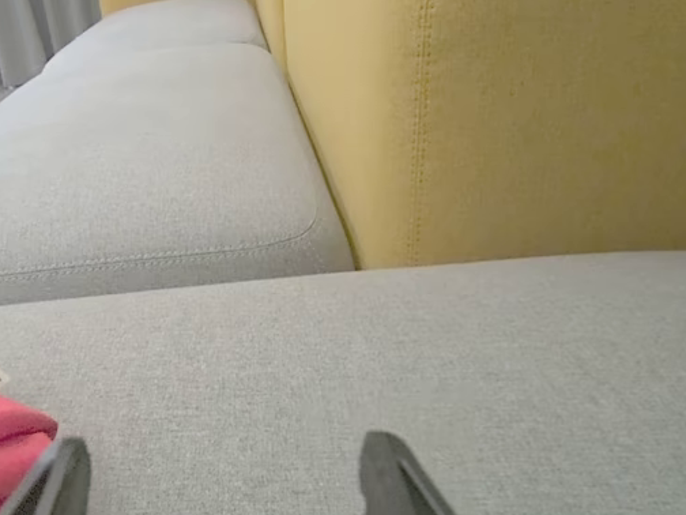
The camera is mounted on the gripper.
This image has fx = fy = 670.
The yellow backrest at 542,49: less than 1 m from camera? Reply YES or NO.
YES
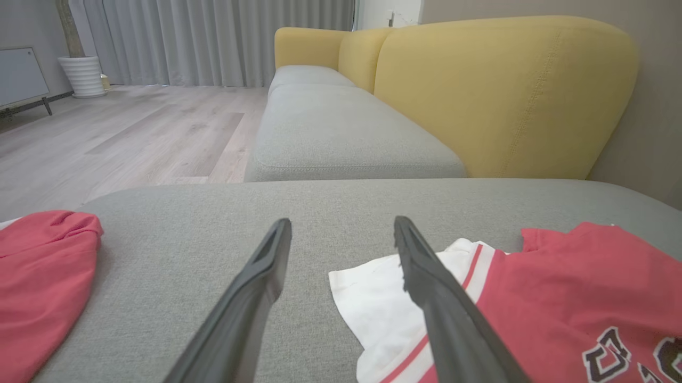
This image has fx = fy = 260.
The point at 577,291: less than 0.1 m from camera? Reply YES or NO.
NO
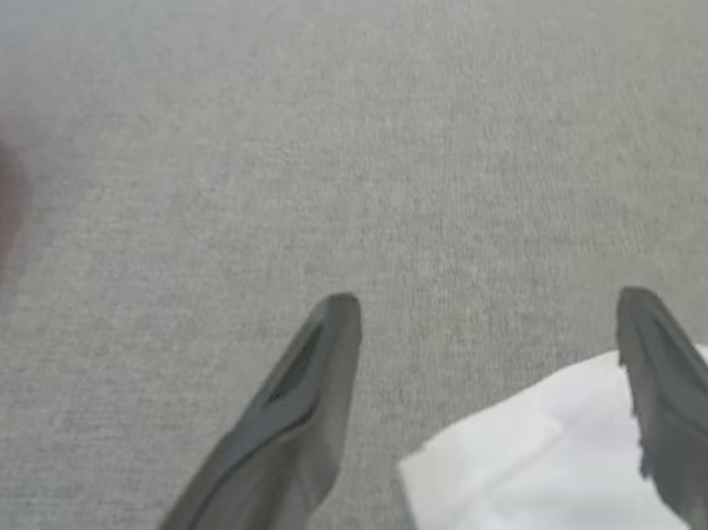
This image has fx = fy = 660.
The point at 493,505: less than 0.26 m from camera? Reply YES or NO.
YES
